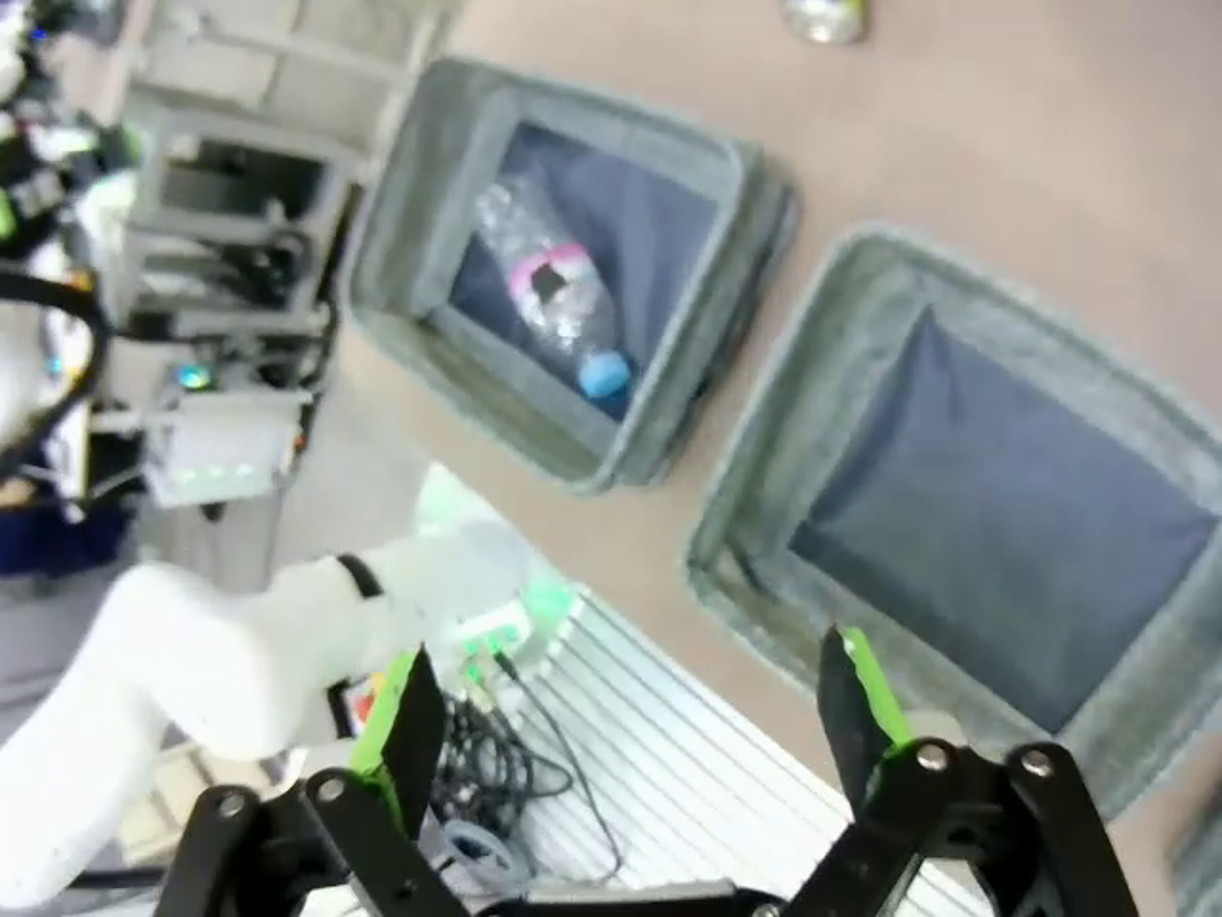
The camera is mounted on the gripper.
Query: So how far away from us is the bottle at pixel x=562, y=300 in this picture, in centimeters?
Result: Roughly 43.7 cm from the viewpoint.
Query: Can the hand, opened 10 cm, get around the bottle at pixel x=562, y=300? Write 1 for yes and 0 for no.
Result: 1
